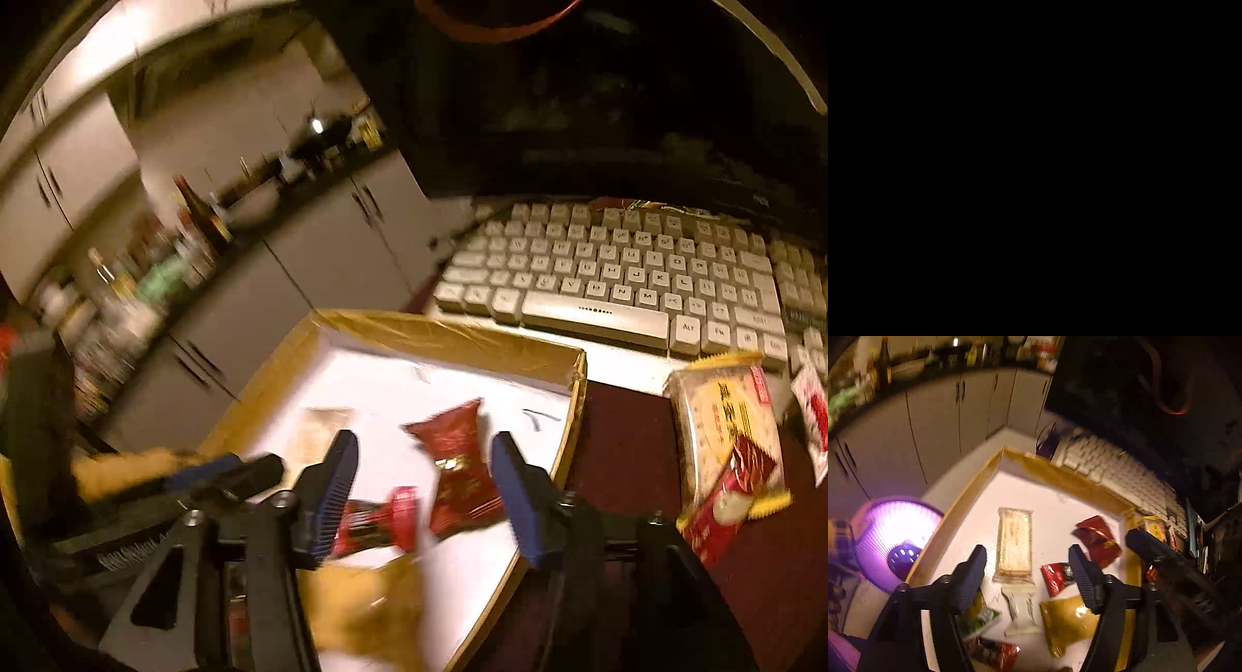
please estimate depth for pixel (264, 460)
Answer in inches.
Roughly 5.4 in.

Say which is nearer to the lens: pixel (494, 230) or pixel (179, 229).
That would be pixel (494, 230).

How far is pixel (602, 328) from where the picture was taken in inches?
About 7.0 in from the camera.

